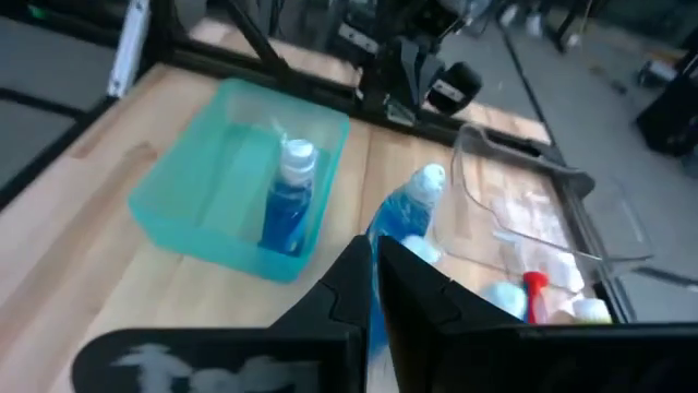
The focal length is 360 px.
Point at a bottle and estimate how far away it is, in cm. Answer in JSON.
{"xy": [289, 195], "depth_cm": 31.3}
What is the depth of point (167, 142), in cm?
47.9
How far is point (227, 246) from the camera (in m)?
0.349
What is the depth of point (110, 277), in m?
0.348
